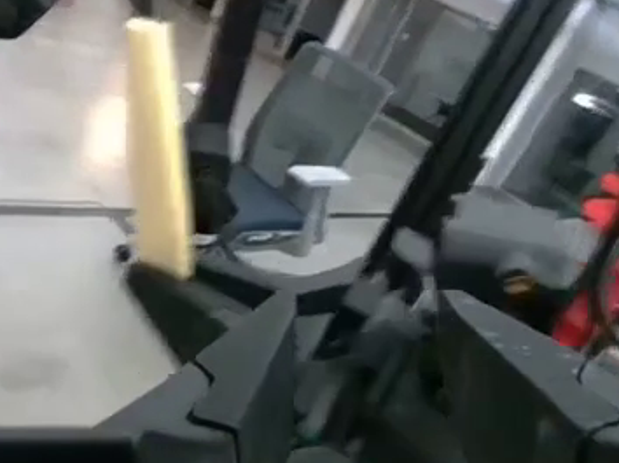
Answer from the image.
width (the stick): 18 mm
